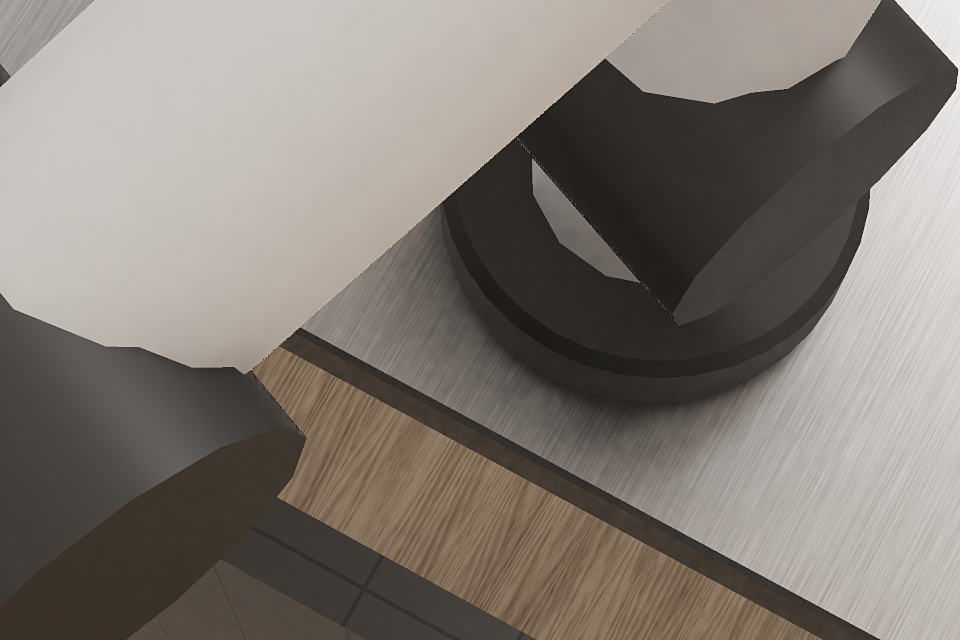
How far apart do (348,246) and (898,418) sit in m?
0.317

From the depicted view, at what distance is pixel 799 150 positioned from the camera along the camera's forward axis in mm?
599

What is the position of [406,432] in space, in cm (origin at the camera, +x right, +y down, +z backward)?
(-4.2, 6.4, -145.0)

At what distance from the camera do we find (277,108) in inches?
17.92

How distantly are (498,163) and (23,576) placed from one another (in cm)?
31.4

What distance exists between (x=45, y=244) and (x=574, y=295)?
0.283m

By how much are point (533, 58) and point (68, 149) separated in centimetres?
8.5

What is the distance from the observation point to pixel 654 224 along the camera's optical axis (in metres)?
0.619

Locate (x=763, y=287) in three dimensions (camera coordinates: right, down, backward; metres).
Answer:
(0.080, -0.009, -0.726)

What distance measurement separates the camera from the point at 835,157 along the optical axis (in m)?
0.616

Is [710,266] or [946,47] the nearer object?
[710,266]

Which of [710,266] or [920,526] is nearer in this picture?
[710,266]

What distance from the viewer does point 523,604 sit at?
1.423 metres

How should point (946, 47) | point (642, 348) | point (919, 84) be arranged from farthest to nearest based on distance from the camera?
point (946, 47) → point (642, 348) → point (919, 84)

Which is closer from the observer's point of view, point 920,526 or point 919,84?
point 919,84

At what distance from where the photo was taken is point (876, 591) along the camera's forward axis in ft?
2.419

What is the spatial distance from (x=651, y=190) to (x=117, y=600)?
0.594ft

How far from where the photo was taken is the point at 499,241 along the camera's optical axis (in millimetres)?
729

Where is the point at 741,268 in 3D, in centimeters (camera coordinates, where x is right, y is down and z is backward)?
(6.6, -1.3, -65.1)

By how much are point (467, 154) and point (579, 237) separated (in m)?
0.241

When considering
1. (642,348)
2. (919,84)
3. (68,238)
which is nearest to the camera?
(68,238)

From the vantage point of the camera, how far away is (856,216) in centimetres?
73.3

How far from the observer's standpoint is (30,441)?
1.487 ft
